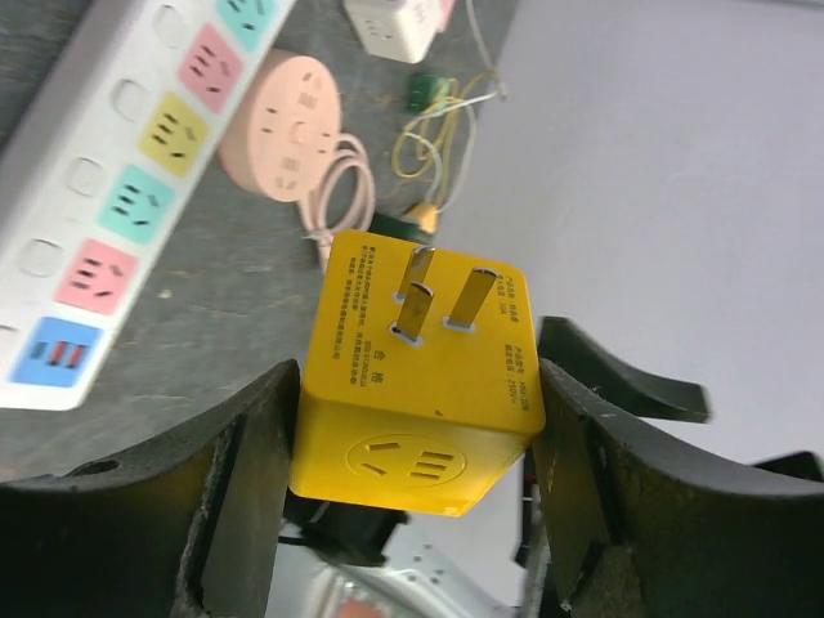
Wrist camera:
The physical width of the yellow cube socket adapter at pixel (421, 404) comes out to 0.058 m.
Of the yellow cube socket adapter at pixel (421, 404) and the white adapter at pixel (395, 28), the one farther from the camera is the white adapter.
